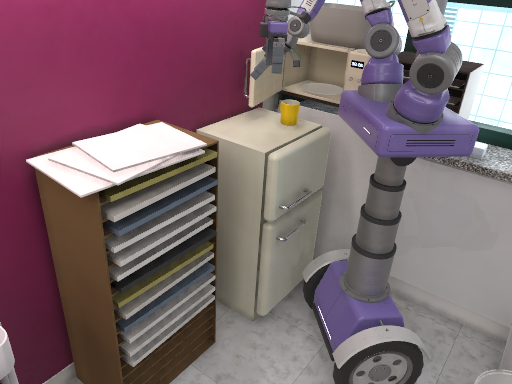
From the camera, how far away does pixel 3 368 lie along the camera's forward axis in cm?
92.1

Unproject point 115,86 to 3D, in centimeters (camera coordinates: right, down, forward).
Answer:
(-46.1, -34.6, 143.2)

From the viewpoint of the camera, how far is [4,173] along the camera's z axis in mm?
1227

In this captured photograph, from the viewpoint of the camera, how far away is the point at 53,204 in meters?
1.290

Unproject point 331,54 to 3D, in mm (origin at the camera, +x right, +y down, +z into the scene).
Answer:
(386, -702, 2227)

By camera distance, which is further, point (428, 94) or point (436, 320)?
point (436, 320)

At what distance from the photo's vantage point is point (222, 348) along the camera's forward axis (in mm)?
1874

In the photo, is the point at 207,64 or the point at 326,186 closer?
the point at 207,64

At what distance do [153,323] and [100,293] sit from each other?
241 millimetres

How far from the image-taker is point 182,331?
167.1 centimetres

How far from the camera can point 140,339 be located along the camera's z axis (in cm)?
146.2

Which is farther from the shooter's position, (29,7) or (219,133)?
(219,133)

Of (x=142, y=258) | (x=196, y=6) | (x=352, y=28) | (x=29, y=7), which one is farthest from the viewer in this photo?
(x=352, y=28)

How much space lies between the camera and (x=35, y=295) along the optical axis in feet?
4.733

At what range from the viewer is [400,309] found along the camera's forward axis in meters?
2.150

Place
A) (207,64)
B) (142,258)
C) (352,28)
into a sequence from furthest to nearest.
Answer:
(352,28) → (207,64) → (142,258)

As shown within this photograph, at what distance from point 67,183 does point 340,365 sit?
108.0 centimetres

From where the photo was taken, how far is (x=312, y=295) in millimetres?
1983

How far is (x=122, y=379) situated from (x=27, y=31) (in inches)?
43.51

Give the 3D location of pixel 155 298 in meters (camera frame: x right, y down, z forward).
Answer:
(-0.331, 0.351, 1.439)

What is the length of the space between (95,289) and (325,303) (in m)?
0.928

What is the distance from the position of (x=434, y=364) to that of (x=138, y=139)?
1.528 meters

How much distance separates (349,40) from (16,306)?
1.660 meters
